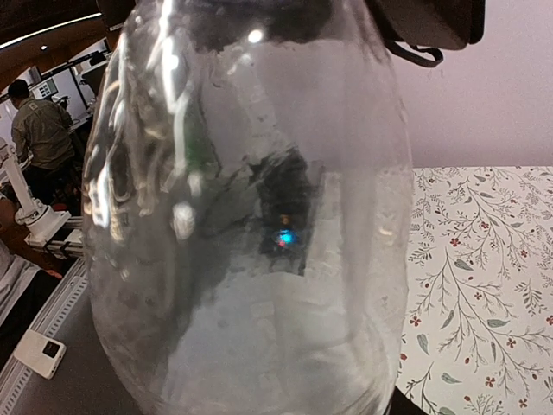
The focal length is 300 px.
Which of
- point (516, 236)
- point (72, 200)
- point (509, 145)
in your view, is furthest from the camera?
point (72, 200)

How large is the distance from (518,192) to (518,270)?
0.702 ft

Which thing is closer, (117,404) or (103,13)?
(117,404)

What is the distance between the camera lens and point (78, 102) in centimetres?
280.9

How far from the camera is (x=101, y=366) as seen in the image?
0.38 meters

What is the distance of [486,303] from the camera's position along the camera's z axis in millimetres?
324

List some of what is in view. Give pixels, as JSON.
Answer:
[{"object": "bottle", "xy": [251, 225]}]

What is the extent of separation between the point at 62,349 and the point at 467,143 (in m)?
0.96

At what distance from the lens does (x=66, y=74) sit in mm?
2573

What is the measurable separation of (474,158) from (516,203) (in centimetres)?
18.6

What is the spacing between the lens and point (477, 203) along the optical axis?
1.557 feet

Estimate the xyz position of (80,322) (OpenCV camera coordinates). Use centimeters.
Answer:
(-38.9, 23.1, 46.1)

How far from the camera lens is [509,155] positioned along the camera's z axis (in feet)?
1.82

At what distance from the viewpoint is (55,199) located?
7.699ft

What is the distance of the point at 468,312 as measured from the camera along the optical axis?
12.73 inches

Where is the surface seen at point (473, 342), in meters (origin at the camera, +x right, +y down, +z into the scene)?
(0.247, 0.173, 0.289)

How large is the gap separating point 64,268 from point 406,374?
0.88 metres

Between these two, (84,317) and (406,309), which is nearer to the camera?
(406,309)
